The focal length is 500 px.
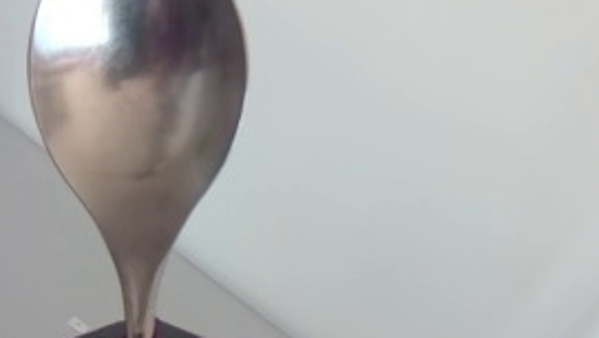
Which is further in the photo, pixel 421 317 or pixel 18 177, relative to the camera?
pixel 421 317

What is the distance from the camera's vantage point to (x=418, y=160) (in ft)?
2.262

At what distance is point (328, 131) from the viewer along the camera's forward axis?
0.697 meters

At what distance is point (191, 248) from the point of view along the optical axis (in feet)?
2.454

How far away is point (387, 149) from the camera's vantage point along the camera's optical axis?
691mm

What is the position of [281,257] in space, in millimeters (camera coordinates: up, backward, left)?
(-129, -735, 24)

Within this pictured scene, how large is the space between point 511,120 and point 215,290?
1.619ft

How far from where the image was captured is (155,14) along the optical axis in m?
0.082

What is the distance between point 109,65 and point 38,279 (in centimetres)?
49.5

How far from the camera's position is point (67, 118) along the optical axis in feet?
0.267

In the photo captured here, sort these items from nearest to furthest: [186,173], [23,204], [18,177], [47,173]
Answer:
1. [186,173]
2. [23,204]
3. [18,177]
4. [47,173]

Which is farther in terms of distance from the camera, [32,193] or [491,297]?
[491,297]

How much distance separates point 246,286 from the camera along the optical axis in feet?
2.459

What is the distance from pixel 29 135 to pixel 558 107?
819 millimetres

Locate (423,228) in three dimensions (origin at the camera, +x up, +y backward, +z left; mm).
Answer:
(-81, -705, -180)

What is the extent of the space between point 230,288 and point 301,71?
0.340m

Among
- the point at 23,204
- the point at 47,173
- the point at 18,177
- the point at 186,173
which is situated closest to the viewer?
the point at 186,173

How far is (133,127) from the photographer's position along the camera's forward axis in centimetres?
8.4

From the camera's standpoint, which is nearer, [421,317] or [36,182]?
[36,182]

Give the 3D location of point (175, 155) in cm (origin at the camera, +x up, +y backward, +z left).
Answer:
(0.2, -8.7, 2.2)

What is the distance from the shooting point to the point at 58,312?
467 millimetres

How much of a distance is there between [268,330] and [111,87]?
687mm

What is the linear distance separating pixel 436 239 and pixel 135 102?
0.672 m
